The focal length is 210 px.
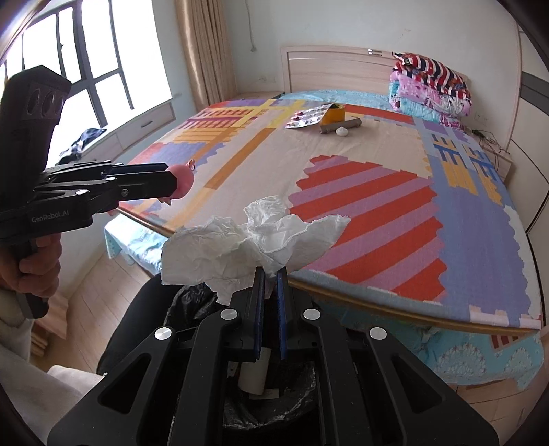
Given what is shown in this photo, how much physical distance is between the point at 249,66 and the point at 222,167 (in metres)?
2.206

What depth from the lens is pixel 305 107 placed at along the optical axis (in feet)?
1.488

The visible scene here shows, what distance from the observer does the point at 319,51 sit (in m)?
1.414

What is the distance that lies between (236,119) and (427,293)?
48.7cm

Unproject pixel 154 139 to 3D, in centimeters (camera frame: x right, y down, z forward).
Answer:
(-96.3, -68.4, 140.6)

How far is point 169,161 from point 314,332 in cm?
39.1

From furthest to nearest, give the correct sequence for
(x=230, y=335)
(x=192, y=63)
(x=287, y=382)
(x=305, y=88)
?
(x=305, y=88) > (x=192, y=63) > (x=287, y=382) > (x=230, y=335)

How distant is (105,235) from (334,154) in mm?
964

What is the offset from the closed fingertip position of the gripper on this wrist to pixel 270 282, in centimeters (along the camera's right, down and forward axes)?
(-0.3, -0.5, -1.7)

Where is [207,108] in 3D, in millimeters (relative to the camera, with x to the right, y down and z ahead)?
(-209, -364, 571)

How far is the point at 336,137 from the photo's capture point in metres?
0.332

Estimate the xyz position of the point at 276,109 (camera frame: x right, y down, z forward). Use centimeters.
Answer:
(0.5, -27.9, 46.2)

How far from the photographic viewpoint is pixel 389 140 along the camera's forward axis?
31.2 centimetres

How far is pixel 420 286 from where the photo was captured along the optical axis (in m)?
0.145

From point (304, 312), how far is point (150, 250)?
2.124ft

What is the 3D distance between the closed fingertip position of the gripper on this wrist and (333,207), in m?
0.125

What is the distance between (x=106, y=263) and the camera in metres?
1.135

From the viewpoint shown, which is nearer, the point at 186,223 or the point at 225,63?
the point at 186,223

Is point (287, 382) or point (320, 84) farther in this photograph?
point (320, 84)

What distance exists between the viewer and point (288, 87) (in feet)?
5.993

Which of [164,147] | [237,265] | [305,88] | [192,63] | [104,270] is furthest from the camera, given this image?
[305,88]

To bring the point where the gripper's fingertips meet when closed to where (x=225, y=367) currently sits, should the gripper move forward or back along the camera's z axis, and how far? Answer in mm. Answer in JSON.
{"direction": "back", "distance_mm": 70}

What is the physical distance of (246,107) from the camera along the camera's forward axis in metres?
0.515

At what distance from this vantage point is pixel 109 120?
1.453 metres

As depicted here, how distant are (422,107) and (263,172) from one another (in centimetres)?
153.7

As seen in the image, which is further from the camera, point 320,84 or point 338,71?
point 320,84

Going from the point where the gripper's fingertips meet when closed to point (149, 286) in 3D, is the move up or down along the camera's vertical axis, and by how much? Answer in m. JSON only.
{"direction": "down", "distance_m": 0.096}
